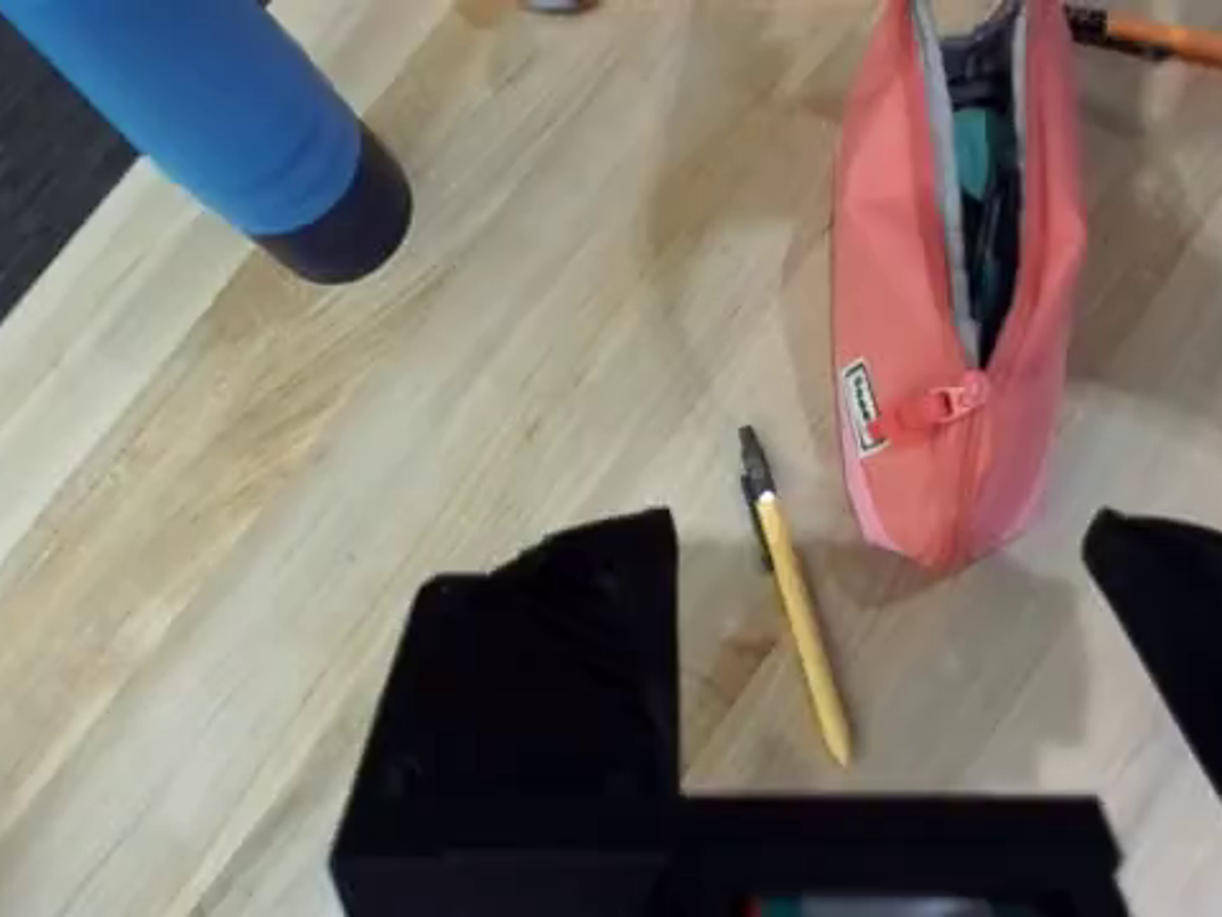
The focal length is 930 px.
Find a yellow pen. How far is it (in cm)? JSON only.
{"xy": [803, 632], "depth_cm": 38.6}
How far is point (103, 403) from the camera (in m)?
0.454
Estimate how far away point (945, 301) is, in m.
0.328
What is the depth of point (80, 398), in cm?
45.6
